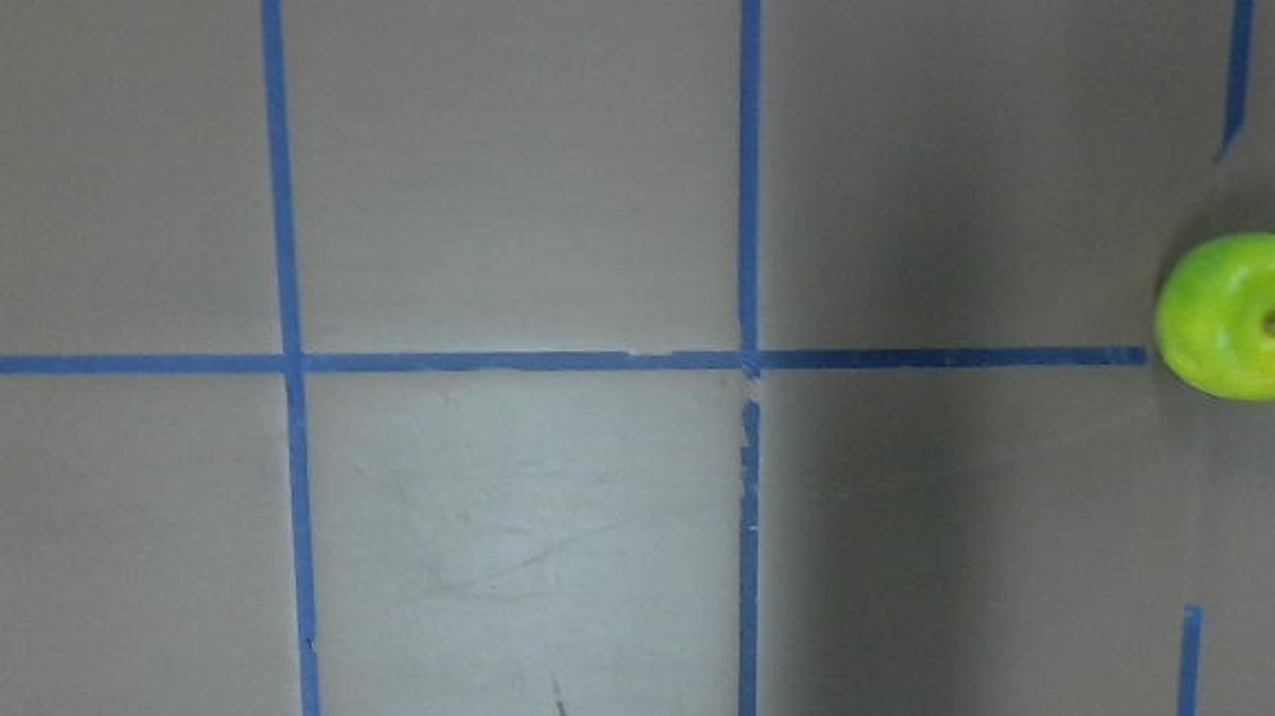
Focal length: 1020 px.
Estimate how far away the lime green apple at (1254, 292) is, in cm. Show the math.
Real size ≈ 7.8 cm
Opposite edges: (1254, 233), (1254, 401)
Size in the image = 401 − 233 = 168 px
Depth = focal length × real size ÷ size in the image = 1020 × 7.8 ÷ 168 = 47.4 cm
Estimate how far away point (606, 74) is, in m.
0.512
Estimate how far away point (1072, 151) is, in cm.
51.4
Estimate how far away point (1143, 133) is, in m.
0.513
